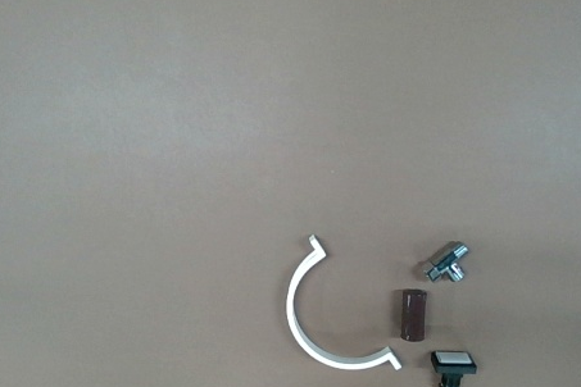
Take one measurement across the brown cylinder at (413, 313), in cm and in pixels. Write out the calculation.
Physical size: about 6.2 cm
Edge pixels: (412, 340), (414, 290)
Size in pixels = sqrt((414 - 412)^2 + (340 - 290)^2) = 50 px
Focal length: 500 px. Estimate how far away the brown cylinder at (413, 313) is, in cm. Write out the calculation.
Depth = focal length * physical size / size in pixels = 500 * 6.2 / 50 = 62.0 cm
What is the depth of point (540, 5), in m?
0.576
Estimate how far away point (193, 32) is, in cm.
59.1
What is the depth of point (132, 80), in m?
0.601
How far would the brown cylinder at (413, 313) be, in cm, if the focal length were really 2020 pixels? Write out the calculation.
Depth = focal length * physical size / size in pixels = 2020 * 6.2 / 50 = 250.5 cm
